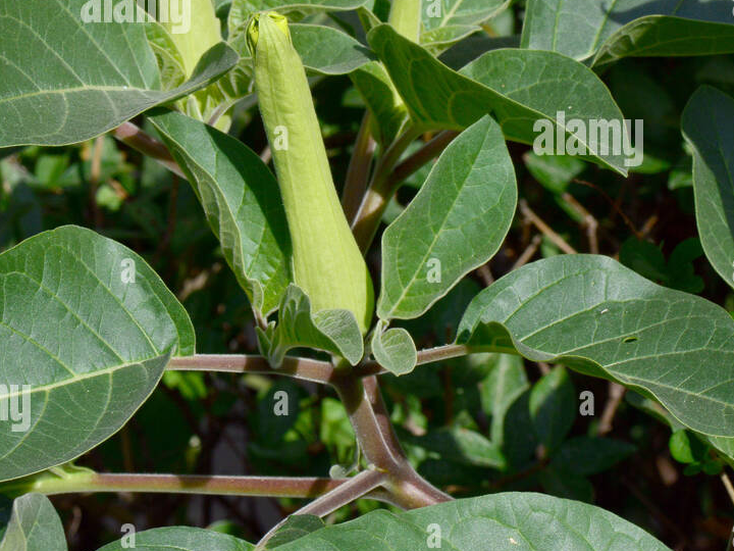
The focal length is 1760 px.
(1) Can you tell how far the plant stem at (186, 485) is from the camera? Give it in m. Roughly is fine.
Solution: Depth: 0.50 m.
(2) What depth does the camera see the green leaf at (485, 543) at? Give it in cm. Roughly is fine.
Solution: About 45 cm from the camera.
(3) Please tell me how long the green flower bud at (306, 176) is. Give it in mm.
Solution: Roughly 89 mm at its longest.
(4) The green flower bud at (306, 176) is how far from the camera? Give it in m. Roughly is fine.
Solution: It's 0.47 m away.
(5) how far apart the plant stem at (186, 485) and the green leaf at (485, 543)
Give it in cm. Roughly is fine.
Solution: 10 cm
